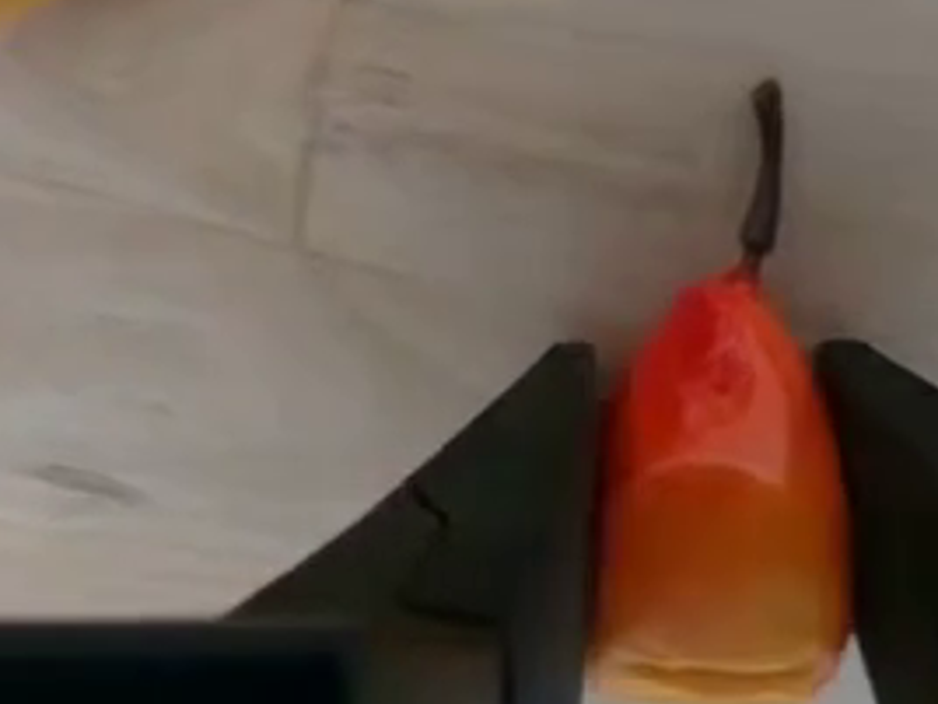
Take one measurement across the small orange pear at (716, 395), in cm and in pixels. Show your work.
Real span ≈ 1.7 cm
Edge pixels: (617, 395), (817, 395)
Apparent span = 817 − 617 = 200 px
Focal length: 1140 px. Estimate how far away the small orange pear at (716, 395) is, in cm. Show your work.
Depth = focal length × real span ÷ apparent span = 1140 × 1.7 ÷ 200 = 9.7 cm
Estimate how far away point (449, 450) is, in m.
0.080
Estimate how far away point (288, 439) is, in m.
0.117
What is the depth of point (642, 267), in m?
0.107
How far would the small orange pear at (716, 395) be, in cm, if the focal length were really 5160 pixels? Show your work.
Depth = focal length × real span ÷ apparent span = 5160 × 1.7 ÷ 200 = 43.9 cm
